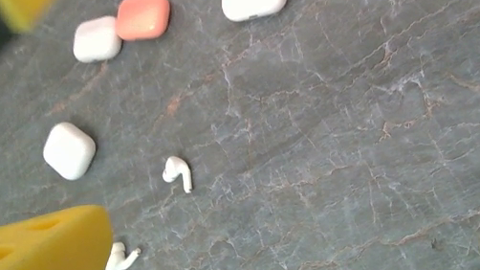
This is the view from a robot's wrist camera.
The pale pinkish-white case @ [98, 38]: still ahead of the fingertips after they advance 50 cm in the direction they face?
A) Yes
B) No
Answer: B) No
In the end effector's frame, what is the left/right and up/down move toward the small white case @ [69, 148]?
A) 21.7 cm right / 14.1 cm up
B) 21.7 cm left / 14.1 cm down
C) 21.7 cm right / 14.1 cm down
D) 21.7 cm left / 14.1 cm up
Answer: B) 21.7 cm left / 14.1 cm down
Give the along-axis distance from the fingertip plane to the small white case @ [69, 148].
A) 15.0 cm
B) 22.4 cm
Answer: B) 22.4 cm
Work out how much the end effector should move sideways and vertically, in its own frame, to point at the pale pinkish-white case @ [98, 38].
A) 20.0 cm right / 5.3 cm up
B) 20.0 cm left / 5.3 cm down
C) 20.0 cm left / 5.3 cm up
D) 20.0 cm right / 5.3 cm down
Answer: B) 20.0 cm left / 5.3 cm down
